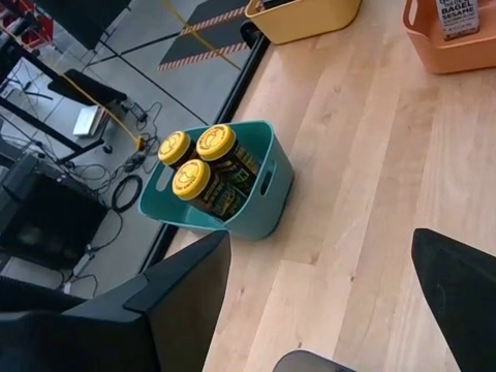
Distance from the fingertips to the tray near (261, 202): 280 mm.
